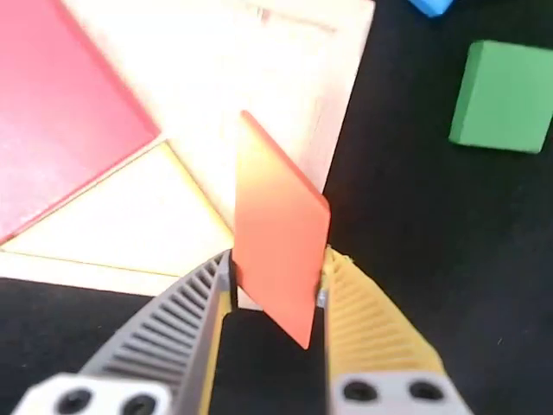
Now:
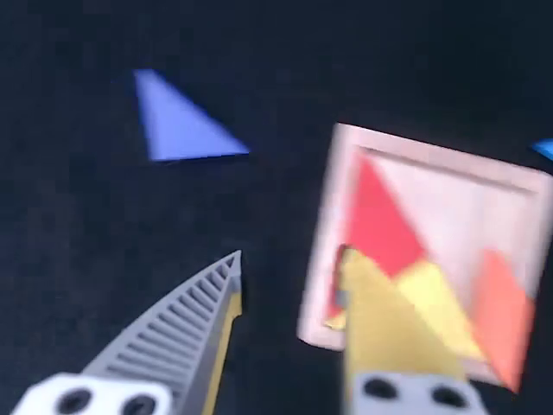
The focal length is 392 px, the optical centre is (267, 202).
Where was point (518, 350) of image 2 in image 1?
hidden
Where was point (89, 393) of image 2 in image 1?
on the gripper
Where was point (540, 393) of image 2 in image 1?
hidden
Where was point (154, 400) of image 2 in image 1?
on the gripper
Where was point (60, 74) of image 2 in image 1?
out of view
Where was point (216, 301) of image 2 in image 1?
on the gripper
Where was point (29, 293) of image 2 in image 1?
out of view
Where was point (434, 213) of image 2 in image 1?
[190, 91]
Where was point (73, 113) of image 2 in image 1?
out of view
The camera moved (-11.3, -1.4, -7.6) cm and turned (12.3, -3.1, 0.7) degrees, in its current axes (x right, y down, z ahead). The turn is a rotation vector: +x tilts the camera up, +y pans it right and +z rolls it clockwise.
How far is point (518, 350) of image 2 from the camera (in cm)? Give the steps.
Match in image 1: hidden, so can't triangulate
Estimated depth: about 23.3 cm
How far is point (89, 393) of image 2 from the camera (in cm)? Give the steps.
Match in image 1: it moves with the camera, so can't triangulate
Estimated depth: about 7.2 cm
